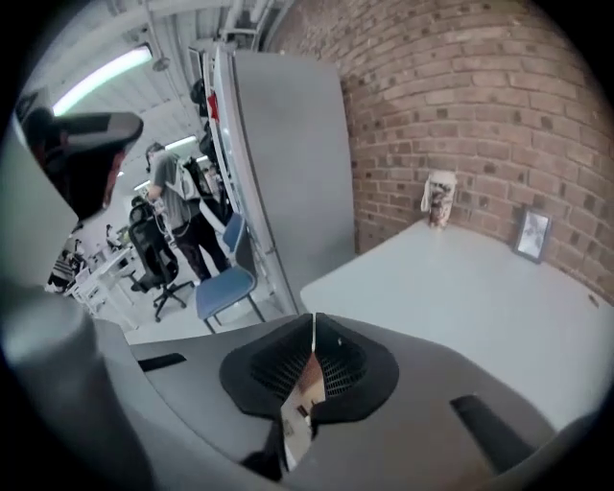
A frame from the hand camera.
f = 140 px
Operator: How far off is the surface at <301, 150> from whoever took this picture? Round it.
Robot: 52 cm
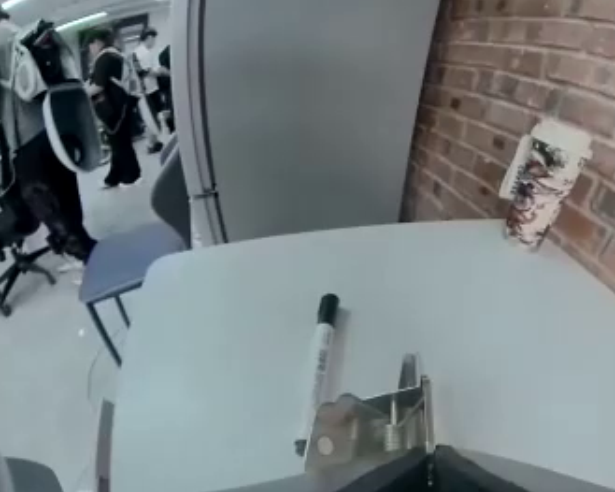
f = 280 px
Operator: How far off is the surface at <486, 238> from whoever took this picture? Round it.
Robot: 36 cm
